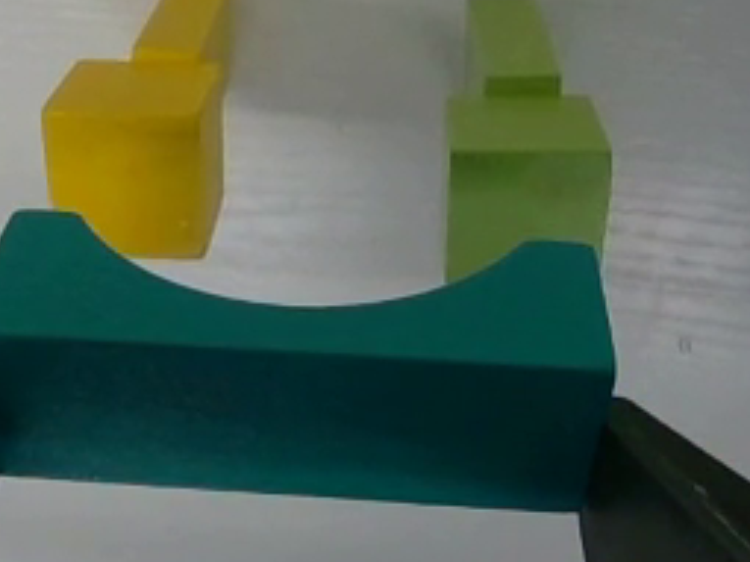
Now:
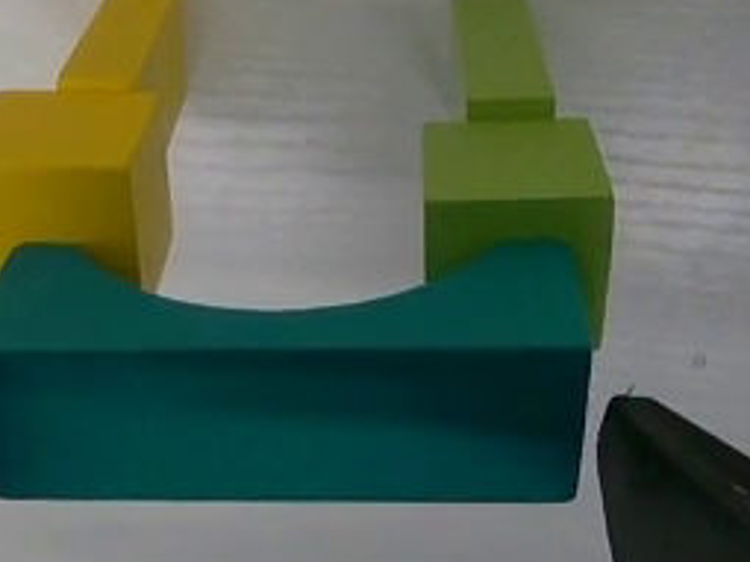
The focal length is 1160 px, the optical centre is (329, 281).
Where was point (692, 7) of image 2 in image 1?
[682, 18]
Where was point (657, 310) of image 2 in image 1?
[646, 297]
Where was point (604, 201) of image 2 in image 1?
[606, 155]
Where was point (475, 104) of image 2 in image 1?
[491, 80]
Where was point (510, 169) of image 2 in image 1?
[525, 130]
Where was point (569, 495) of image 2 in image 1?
moved
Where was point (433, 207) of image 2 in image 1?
[460, 157]
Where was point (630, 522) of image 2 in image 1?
on the gripper
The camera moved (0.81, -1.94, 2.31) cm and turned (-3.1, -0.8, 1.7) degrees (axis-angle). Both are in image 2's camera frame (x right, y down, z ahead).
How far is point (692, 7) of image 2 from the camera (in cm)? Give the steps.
Same point in image 1: (682, 18)
Lens distortion: small
Corrected for the turn = (682, 18) rotated by (3.1, 0.8, -1.7) degrees = (696, -61)
Disparity in y = -61 - 7 = -68 px
Pixels from centre = -61 - 281 = -342 px
Depth = (focal length * move down - pixels from centre * move ahead) / disparity = (1160 * (-1.94) - (-342) * 2.31) / (-68) = (-2250.4 - (-790.02)) / (-68) = -1460.38 / (-68) = 21.5 cm
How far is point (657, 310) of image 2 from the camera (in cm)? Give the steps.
Same point in image 1: (646, 297)
Lens distortion: small
Corrected for the turn = (646, 297) rotated by (3.1, 0.8, -1.7) degrees = (663, 224)
Disparity in y = 224 - 310 = -86 px
Pixels from centre = 224 - 281 = -57 px
Depth = (focal length * move down - pixels from centre * move ahead) / disparity = (1160 * (-1.94) - (-57) * 2.31) / (-86) = (-2250.4 - (-131.67)) / (-86) = -2118.73 / (-86) = 24.6 cm
